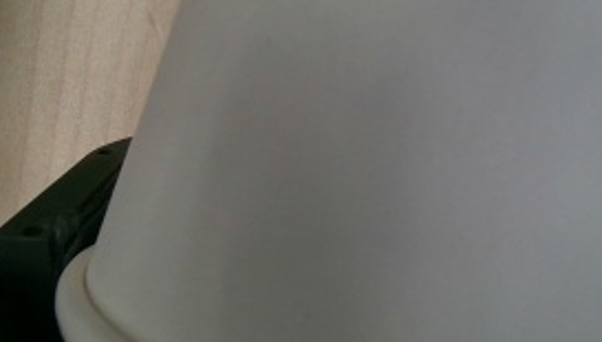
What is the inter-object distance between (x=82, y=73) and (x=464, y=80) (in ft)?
0.397

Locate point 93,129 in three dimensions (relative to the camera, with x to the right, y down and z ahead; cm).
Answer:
(-6.0, -1.2, 13.9)

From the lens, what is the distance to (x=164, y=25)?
14.2cm

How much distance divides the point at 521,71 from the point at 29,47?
0.135 m

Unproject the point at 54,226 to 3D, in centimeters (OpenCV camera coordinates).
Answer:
(-3.4, 0.8, 6.7)

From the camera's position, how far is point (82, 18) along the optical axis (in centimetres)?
13.9

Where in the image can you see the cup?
[464,162]

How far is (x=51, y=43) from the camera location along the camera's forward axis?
0.137 meters

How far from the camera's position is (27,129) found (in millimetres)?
137

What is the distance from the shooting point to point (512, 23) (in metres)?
0.050

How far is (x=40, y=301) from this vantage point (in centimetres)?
6.7

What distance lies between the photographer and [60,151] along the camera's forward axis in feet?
0.452

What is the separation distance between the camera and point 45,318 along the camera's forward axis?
68 millimetres
